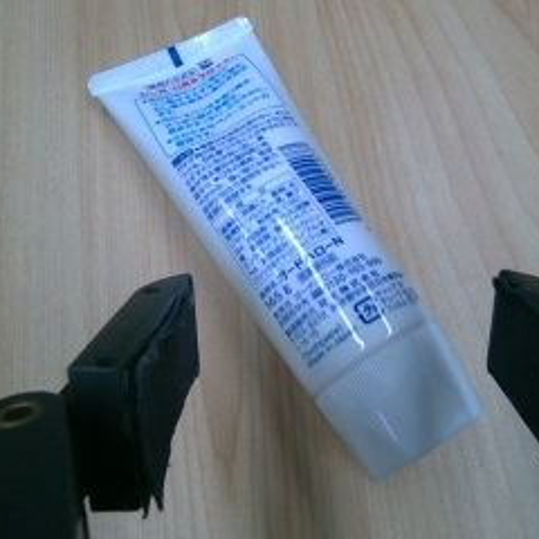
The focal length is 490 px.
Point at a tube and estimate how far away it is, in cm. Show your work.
Location: (279, 236)
Edge pixels: (234, 283), (349, 200)
Span in pixels = √((349 - 234)² + (283 - 200)²) = 142 px
Actual span ≈ 3.9 cm
Distance from the camera = focal length · actual span / span in pixels = 490 · 3.9 / 142 = 13.5 cm
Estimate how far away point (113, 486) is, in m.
0.069
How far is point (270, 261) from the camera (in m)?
0.127
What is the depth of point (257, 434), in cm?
14.5
